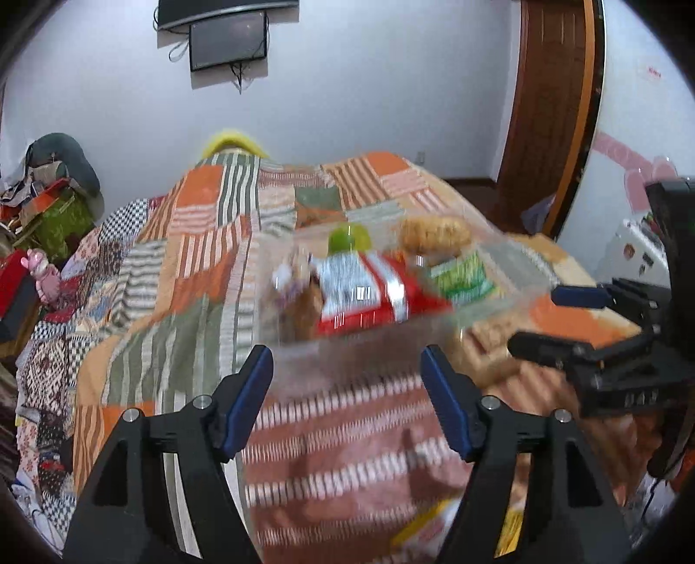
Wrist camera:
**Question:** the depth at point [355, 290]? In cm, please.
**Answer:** 17.8 centimetres

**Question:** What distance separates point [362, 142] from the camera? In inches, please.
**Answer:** 60.2 inches

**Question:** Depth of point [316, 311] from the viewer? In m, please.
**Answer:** 0.212 metres

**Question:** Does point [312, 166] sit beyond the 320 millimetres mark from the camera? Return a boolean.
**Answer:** true

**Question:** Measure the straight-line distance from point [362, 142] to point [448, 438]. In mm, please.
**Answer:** 1724 millimetres

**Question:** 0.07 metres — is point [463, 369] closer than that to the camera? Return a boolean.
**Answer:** false

